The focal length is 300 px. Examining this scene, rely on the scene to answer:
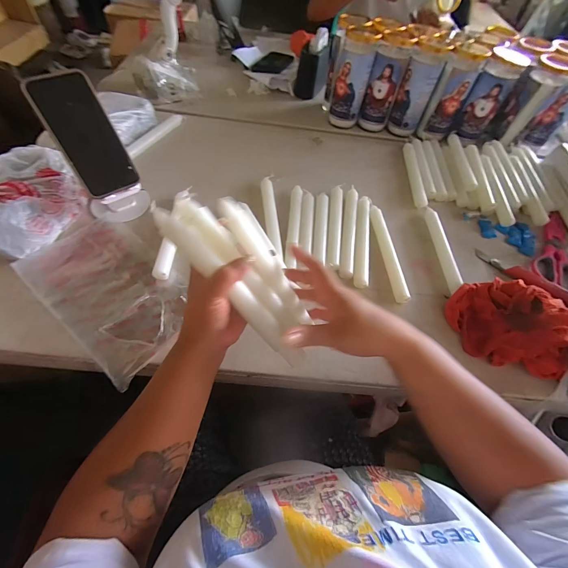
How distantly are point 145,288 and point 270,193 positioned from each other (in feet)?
0.92

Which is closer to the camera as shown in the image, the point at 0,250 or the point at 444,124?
the point at 0,250

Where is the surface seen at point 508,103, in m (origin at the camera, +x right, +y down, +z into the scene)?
(0.537, -0.432, 0.710)

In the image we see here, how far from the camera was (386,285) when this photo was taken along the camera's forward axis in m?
0.46

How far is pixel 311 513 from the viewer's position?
22.2 cm

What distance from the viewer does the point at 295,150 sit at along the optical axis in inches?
25.95

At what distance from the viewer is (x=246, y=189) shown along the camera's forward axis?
572 millimetres

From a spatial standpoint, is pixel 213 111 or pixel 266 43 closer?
pixel 213 111

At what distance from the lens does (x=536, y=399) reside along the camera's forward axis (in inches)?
16.08

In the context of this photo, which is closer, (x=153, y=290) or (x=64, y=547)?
(x=64, y=547)

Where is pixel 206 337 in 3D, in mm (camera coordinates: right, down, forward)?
(-77, 54, 296)

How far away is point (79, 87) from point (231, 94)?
18.43 inches

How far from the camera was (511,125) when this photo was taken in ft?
2.35

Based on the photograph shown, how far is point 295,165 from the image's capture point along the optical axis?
24.68 inches

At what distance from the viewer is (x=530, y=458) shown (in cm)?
26.2

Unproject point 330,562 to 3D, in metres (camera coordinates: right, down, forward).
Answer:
(0.028, 0.170, 0.181)

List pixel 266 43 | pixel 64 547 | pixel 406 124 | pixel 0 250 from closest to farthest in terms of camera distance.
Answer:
1. pixel 64 547
2. pixel 0 250
3. pixel 406 124
4. pixel 266 43

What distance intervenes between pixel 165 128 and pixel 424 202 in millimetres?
590

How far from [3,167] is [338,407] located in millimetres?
690

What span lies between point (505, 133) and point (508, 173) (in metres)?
0.17

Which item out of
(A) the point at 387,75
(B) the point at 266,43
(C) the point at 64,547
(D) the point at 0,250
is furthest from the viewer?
(B) the point at 266,43

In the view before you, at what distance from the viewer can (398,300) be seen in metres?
0.45

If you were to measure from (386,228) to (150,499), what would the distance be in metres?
0.50
